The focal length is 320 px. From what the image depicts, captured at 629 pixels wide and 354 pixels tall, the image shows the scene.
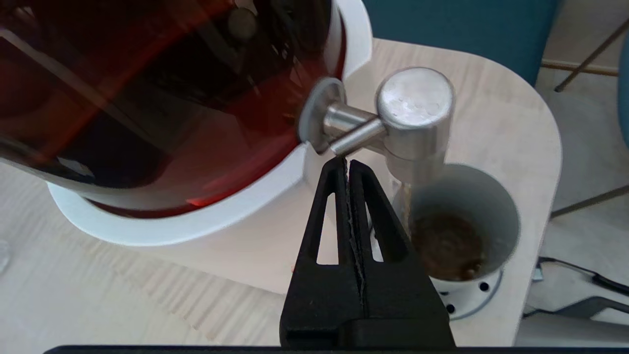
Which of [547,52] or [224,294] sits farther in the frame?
[547,52]

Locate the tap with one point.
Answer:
(415, 113)

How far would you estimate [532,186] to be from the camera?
349 millimetres

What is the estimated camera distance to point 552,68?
119.2 centimetres

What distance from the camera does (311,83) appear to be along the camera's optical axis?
0.15m

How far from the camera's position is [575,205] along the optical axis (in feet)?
2.82

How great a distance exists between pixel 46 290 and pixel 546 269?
1174mm

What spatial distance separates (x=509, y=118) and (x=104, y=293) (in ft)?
1.94

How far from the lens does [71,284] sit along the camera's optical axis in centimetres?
47.4

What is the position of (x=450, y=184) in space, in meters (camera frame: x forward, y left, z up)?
(0.245, -0.103, -0.003)

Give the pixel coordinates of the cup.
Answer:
(497, 206)

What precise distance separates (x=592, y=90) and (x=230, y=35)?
4.747 feet

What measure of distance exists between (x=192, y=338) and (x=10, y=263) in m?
0.39

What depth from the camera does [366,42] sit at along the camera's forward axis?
0.18m

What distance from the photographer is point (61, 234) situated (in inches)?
20.66

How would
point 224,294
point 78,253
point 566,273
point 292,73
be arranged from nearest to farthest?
point 292,73, point 224,294, point 78,253, point 566,273

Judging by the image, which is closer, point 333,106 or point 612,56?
point 333,106

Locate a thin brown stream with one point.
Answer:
(406,203)

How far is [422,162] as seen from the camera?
0.12m

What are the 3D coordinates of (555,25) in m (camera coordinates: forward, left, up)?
(1.066, -0.804, 0.521)
